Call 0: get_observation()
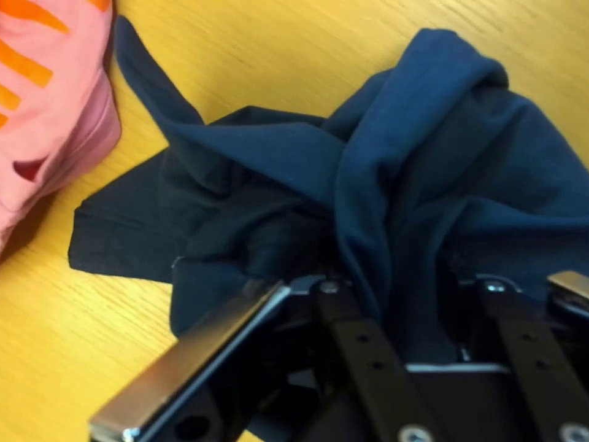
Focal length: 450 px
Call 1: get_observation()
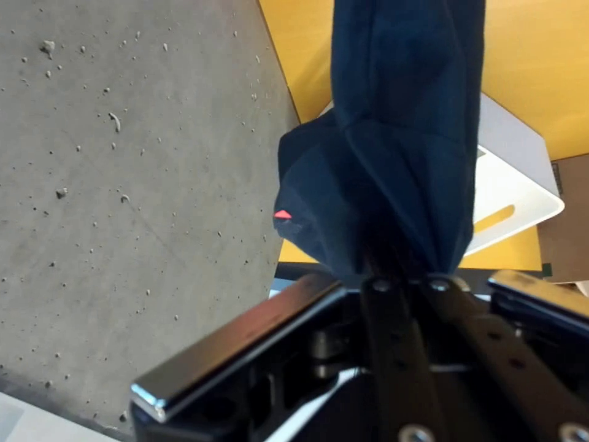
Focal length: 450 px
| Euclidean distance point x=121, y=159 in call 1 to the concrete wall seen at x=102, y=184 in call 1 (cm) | 3.5 |
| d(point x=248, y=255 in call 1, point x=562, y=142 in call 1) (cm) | 59.8 |
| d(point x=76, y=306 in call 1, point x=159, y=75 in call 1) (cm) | 25.4 |
